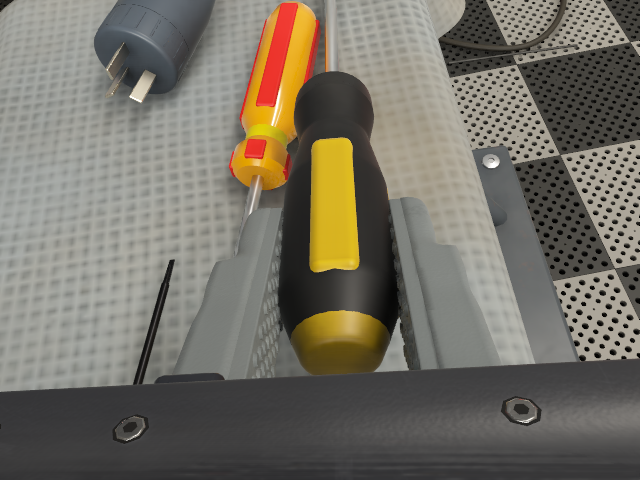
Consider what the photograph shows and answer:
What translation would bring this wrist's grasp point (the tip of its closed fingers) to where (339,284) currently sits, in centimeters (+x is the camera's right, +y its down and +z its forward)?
(-0.1, 1.3, -3.8)

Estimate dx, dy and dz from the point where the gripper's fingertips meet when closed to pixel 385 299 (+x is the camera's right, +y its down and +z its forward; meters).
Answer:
(0.010, 0.016, -0.035)

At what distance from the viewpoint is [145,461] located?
67 mm

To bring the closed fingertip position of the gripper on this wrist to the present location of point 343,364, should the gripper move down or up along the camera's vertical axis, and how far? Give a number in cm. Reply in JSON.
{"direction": "down", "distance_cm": 3.1}

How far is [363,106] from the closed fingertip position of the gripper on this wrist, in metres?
0.052

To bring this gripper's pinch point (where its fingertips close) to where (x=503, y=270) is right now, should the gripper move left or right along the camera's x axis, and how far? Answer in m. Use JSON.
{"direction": "right", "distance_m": 0.069}

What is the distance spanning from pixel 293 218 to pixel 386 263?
29 millimetres

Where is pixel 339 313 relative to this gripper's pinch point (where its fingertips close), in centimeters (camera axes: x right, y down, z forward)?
(-0.1, 1.9, -4.1)

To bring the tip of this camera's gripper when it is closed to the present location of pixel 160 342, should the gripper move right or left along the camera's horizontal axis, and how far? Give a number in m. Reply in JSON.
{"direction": "left", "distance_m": 0.068}

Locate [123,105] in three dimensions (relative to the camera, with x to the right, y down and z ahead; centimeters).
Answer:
(-9.9, -6.8, 27.5)

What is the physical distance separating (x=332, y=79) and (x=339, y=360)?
0.353 ft

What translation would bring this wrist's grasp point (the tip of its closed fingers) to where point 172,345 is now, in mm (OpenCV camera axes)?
(-63, 43, 48)

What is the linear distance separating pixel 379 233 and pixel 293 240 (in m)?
0.022

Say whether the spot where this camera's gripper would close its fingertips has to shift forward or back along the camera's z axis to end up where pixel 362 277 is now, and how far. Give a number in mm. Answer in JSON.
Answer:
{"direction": "back", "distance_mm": 36}

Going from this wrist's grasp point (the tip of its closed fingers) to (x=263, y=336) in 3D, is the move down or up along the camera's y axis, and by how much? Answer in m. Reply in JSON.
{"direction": "down", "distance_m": 0.022}

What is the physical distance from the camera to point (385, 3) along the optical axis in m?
0.291

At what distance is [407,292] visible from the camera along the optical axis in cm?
11.6

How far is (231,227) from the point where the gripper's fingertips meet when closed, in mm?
83

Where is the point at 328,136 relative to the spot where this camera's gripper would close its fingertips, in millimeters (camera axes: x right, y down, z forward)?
(-3, -30, 5)

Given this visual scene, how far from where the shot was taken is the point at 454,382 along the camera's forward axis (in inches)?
2.89
